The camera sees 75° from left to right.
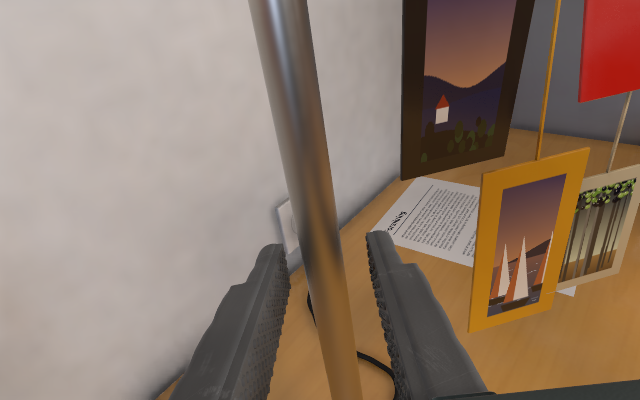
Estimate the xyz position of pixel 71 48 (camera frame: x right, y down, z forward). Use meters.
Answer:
(-0.202, -0.123, 0.337)

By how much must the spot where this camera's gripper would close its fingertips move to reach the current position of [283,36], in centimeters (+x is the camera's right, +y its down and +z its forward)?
(-1.5, -8.2, -7.3)

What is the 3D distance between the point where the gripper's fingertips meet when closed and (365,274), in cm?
41.3

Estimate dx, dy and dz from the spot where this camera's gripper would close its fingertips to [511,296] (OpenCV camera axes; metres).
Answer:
(0.106, 0.025, 0.031)

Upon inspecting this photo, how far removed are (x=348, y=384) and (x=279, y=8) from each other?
19.5 cm

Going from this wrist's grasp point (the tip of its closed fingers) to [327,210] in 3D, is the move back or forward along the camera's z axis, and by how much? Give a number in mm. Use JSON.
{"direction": "back", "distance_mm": 35}

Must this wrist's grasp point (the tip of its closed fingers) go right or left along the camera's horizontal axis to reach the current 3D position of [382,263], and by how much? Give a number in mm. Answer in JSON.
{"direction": "right", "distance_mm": 21}

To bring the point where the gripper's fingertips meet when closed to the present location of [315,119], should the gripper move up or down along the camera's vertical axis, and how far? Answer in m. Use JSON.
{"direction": "up", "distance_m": 0.059}

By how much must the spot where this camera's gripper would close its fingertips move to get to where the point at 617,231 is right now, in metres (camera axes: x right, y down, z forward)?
(0.162, -0.012, 0.025)

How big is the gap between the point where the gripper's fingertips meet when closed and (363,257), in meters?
0.441

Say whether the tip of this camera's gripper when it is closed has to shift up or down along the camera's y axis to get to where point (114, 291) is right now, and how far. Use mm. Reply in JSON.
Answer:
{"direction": "down", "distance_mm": 63}

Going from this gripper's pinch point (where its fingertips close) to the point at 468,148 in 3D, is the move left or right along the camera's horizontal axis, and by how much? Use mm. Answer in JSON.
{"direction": "right", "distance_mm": 61}

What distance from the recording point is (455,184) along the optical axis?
0.774 metres

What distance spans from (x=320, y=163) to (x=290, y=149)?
0.043 ft

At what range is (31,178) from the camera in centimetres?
33.8

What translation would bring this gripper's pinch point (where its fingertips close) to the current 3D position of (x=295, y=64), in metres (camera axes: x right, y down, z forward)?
(-0.012, -0.075, -0.068)

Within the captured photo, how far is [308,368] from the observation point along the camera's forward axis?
48.8 centimetres

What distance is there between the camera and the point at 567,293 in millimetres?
527

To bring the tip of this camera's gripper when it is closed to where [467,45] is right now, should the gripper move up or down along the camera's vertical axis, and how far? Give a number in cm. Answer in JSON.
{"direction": "up", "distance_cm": 8.6}
